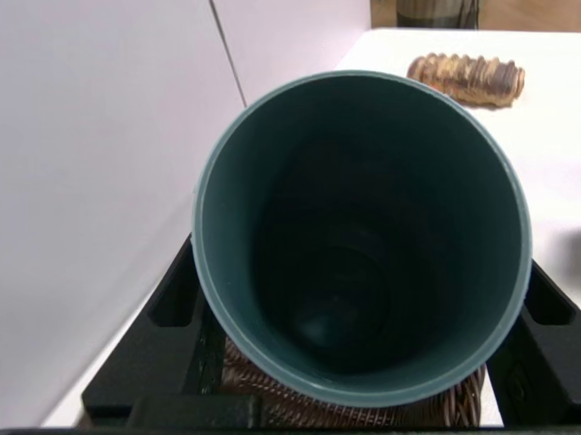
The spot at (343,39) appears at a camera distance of 64.6 cm.
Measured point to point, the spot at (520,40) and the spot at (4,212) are 70.3 cm apart.
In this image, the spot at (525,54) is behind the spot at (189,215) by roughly 12.4 cm.
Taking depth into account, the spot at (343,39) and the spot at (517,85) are 29.9 cm apart.
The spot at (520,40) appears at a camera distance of 59.4 cm.
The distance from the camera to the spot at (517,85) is 45.8 cm.
